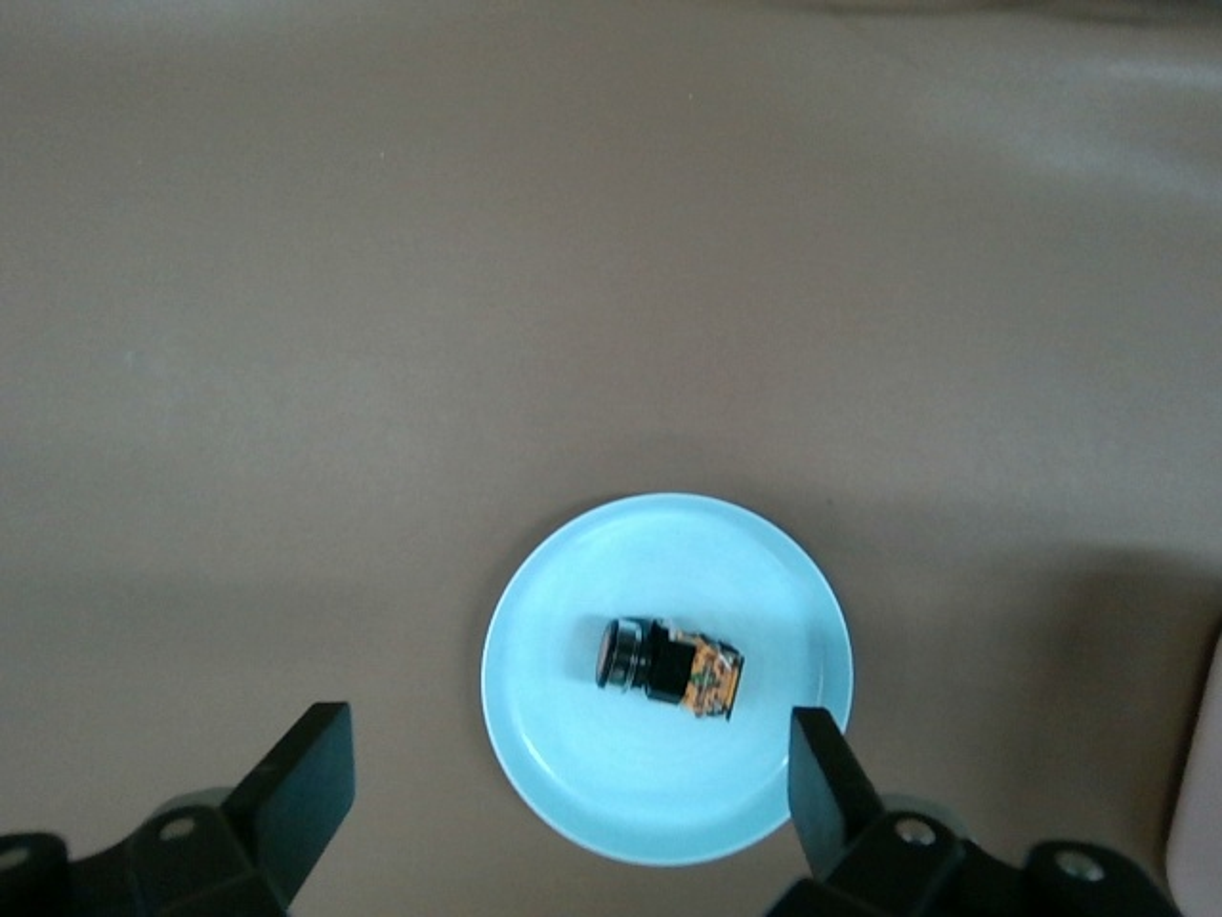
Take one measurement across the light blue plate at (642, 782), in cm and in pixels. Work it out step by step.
Actual size: about 18.7 cm
Edges: (564, 836), (761, 517)
Apparent size = sqrt((761 - 564)^2 + (836 - 517)^2) = 375 px
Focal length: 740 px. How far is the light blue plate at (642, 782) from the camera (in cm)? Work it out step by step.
Distance = focal length * actual size / apparent size = 740 * 18.7 / 375 = 36.9 cm
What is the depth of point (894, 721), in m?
0.393
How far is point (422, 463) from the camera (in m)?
0.382
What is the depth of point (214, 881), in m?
0.088
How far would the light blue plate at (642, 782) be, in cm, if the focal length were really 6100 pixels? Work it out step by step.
Distance = focal length * actual size / apparent size = 6100 * 18.7 / 375 = 304.2 cm
